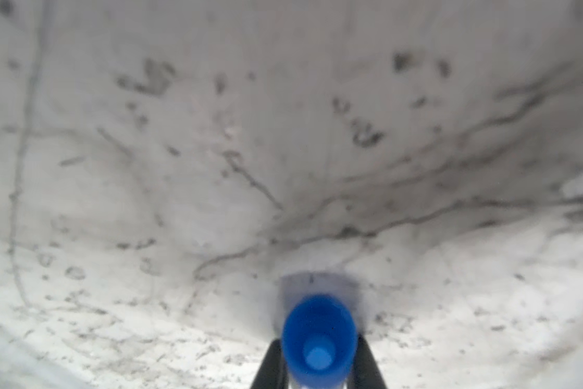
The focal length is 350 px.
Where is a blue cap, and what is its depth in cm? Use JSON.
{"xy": [320, 328], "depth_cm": 7.8}
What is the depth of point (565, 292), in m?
0.071
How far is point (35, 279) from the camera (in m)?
0.079
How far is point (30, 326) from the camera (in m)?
0.100
